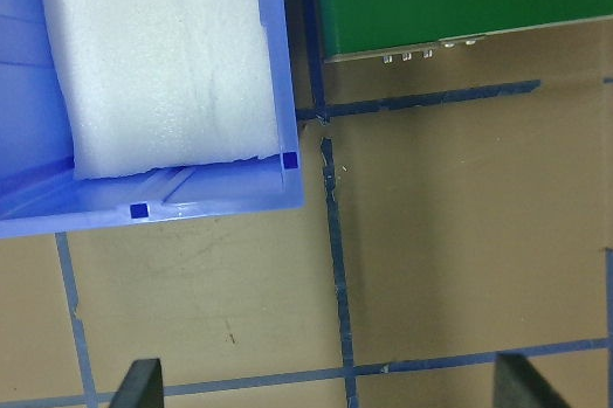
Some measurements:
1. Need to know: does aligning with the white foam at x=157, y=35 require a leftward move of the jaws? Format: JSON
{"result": true}
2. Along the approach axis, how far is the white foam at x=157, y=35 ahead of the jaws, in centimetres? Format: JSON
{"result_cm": 25.5}
